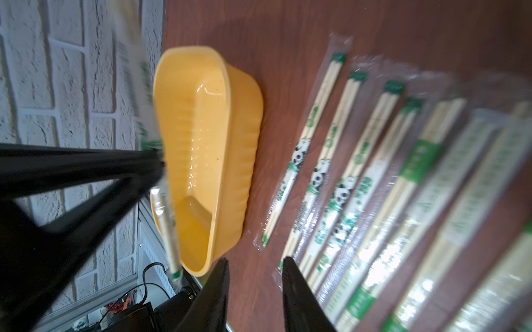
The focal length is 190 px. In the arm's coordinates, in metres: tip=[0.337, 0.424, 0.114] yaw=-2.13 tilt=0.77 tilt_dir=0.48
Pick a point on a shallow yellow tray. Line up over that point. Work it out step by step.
Shallow yellow tray: at (207, 97)
Where the gripper would land: (329, 215)
Error right in the picture ~ -0.178 m
Error up in the picture ~ 0.120 m
Picture right, in the arm's axes = (cos(yaw), sin(yaw)) = (cos(-2.13), sin(-2.13)) = (-0.531, -0.848)
Picture up, in the arm's axes = (-sin(yaw), cos(yaw)) = (0.848, -0.531)
Move = error right * picture right + error up * picture up = -0.178 * (-0.531, -0.848) + 0.120 * (0.848, -0.531) = (0.196, 0.087) m
Target = tip + move = (0.337, 0.424) + (0.196, 0.087) = (0.533, 0.511) m
Distance to move = sqrt(0.196**2 + 0.087**2) = 0.214 m
Lined up to begin with (within 0.02 m)? 0.214 >= 0.02, so no
